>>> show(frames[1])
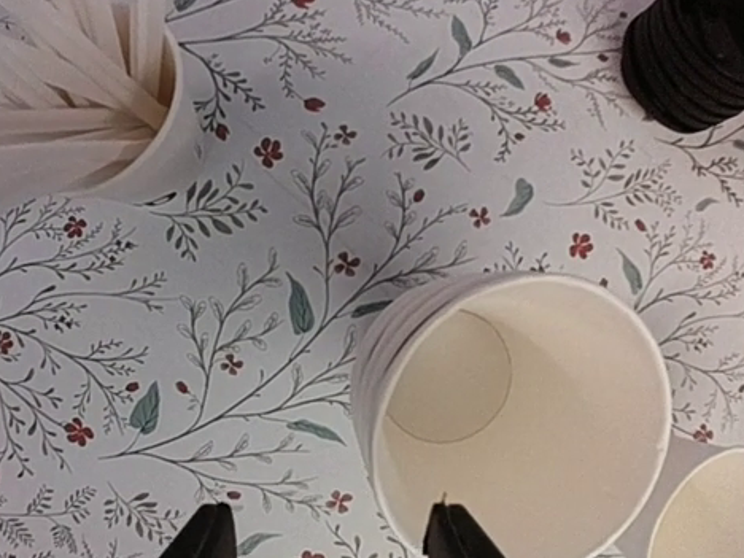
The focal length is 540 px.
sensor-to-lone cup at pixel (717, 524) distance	22.1 centimetres
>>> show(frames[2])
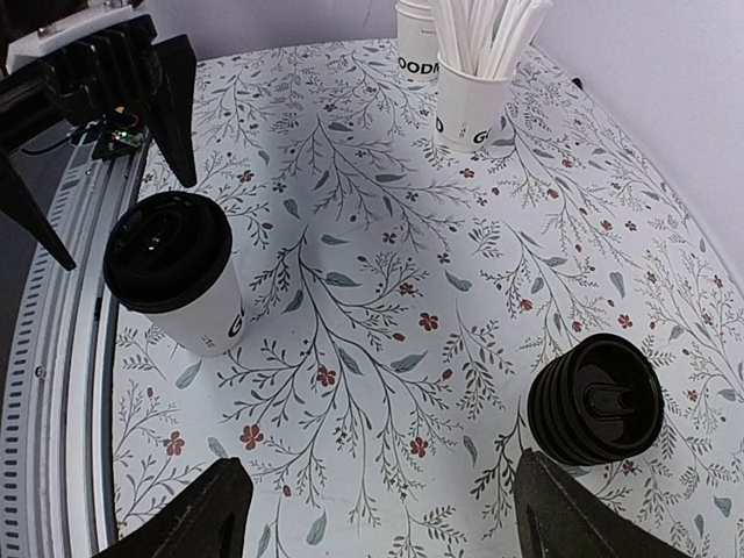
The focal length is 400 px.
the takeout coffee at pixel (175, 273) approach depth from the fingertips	12.3 centimetres
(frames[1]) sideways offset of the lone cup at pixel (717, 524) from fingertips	right by 21.3 centimetres
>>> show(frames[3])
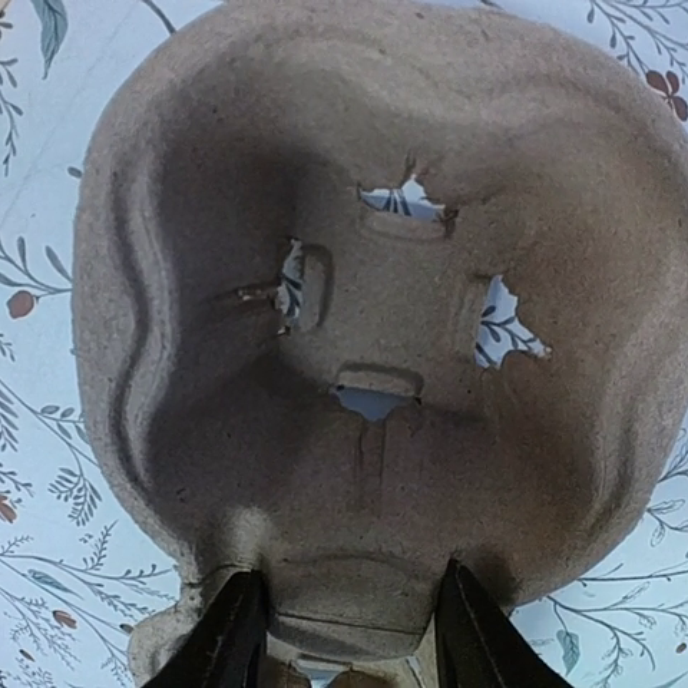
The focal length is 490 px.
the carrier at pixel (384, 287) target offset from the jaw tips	right by 0.8 centimetres, up by 5.3 centimetres, forward by 3.8 centimetres
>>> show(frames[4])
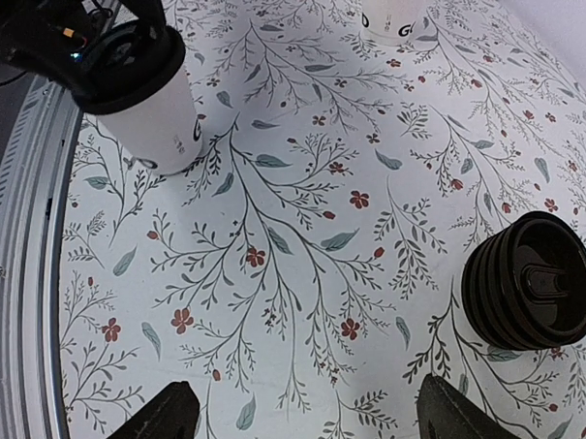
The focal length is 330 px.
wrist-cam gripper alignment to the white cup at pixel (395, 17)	right by 11.0 centimetres, up by 17.5 centimetres
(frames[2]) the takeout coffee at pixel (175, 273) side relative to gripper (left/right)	left
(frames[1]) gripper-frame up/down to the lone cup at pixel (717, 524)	down by 14.3 centimetres
